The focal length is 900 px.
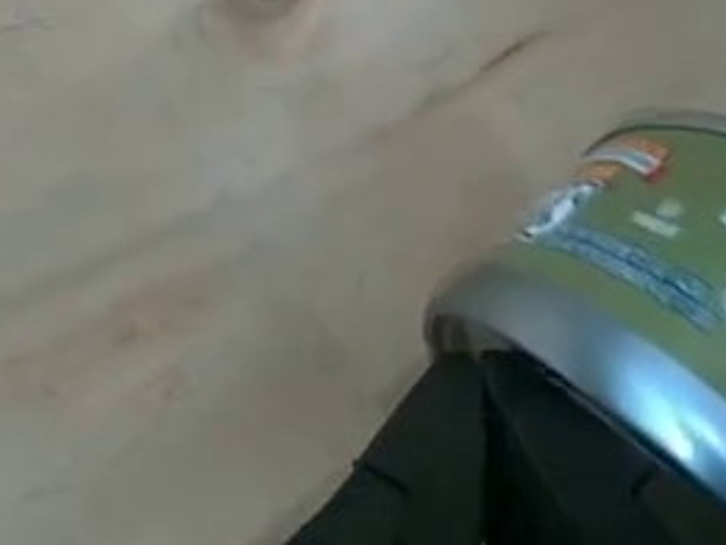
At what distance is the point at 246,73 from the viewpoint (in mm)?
130

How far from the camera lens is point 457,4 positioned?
0.460 ft

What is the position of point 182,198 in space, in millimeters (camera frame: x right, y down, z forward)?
(-26, -11, 129)

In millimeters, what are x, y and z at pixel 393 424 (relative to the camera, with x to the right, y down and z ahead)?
(3, 14, 85)

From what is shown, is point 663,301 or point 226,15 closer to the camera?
point 663,301

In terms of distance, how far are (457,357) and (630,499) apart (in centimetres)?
3.8

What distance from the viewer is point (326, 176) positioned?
136 millimetres

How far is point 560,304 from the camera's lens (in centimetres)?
9.3

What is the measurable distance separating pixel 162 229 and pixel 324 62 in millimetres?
34

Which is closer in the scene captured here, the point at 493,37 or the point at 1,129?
the point at 1,129

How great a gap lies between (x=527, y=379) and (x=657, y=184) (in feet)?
0.09

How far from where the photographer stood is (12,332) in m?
0.12

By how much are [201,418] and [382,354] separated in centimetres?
2.9

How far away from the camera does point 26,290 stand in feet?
0.40

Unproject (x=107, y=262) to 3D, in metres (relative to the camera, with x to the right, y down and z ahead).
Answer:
(-0.035, -0.001, 0.126)

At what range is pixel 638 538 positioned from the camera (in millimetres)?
64

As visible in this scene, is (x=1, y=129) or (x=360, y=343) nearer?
(x=1, y=129)

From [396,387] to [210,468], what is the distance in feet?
0.10

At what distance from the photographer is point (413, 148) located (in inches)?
5.54

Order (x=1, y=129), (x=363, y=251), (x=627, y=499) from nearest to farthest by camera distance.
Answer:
(x=627, y=499), (x=1, y=129), (x=363, y=251)

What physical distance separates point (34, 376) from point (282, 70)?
0.181 ft

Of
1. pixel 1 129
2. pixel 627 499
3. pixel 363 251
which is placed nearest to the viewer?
pixel 627 499

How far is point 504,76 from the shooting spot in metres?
0.14
